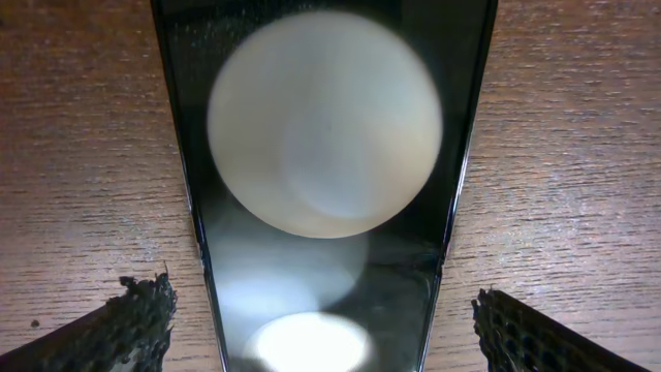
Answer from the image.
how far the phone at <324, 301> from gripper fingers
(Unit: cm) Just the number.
1.3
